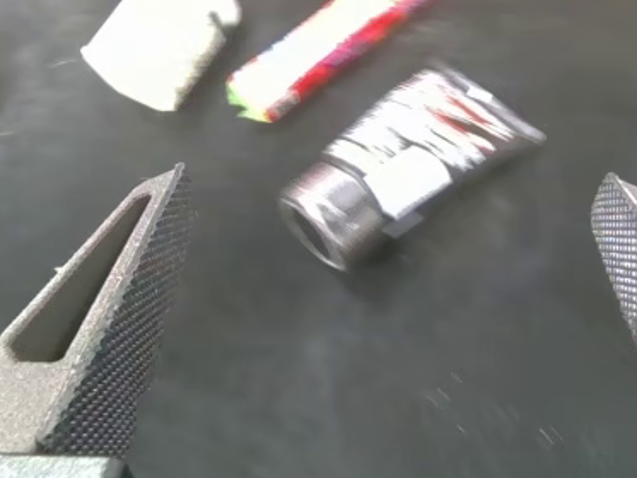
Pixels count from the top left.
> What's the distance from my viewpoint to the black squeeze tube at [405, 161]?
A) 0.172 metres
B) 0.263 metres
B) 0.263 metres
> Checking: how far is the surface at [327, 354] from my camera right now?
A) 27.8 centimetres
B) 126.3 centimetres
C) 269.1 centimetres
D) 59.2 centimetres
A) 27.8 centimetres
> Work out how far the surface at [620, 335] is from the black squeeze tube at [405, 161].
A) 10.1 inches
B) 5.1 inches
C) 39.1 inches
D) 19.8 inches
B) 5.1 inches
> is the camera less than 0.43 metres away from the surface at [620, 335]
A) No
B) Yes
B) Yes
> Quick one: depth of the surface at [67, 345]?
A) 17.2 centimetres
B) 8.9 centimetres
B) 8.9 centimetres
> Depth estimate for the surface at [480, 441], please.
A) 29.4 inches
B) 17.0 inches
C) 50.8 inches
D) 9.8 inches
D) 9.8 inches
